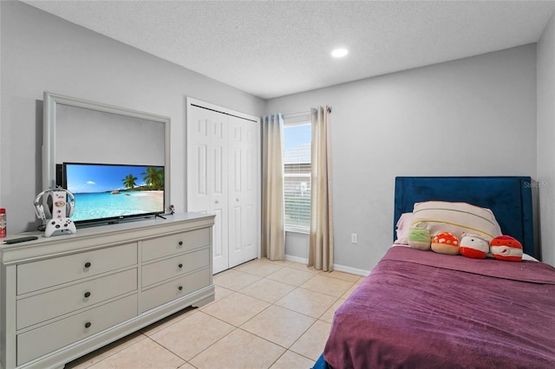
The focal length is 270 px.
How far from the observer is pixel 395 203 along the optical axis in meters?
3.10

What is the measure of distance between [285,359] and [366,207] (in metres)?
2.10

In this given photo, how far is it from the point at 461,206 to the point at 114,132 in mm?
3214

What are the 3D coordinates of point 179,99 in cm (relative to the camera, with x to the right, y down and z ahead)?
(-111, -97, 305)

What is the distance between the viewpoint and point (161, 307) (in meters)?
2.29

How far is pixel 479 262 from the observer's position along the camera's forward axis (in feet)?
6.45

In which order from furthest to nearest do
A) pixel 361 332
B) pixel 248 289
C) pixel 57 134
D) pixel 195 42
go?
pixel 248 289
pixel 195 42
pixel 57 134
pixel 361 332

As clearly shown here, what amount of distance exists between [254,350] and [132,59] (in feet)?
9.17

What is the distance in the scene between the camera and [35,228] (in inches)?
78.5

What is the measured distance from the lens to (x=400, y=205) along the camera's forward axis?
3057mm

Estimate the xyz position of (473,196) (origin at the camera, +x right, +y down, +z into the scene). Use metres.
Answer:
(1.94, 0.12, 2.65)

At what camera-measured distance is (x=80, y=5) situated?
1.98 metres

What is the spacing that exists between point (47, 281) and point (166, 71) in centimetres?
222

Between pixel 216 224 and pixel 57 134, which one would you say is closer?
pixel 57 134

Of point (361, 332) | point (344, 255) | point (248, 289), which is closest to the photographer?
point (361, 332)

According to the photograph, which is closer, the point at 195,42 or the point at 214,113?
the point at 195,42

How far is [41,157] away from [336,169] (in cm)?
304

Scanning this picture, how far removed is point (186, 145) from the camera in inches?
123

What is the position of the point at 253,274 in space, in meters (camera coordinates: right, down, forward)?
(-0.31, 1.17, 3.51)

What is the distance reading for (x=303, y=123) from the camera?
398cm

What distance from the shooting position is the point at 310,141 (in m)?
3.88

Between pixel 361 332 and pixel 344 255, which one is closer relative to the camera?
pixel 361 332

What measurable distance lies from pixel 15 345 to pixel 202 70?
2.86 metres
